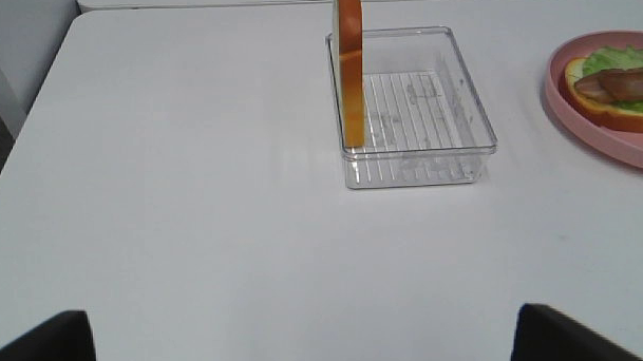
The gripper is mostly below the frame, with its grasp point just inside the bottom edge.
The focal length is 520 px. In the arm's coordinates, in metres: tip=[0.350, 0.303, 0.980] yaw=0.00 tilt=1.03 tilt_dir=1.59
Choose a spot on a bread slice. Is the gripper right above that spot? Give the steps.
Bread slice: pixel (345, 50)
Spot straight below the gripper: below the image
Offset right in the image ≈ 0.036 m
Offset up in the image ≈ 0.326 m
Image right, in the arm's axes = (cos(yaw), sin(yaw)) = (cos(0.00), sin(0.00)) = (1.000, 0.000)
Image up, in the arm's axes = (-sin(yaw), cos(yaw)) = (0.000, 1.000)
Move = offset right * image right + offset up * image up = 0.036 * (1.000, 0.000) + 0.326 * (0.000, 1.000) = (0.036, 0.326) m
Target = tip + move = (0.350, 0.303) + (0.036, 0.326) = (0.386, 0.629) m
Distance to move = sqrt(0.036^2 + 0.326^2) = 0.328 m
Lined up (within 0.02 m)? 0.328 >= 0.02, so no
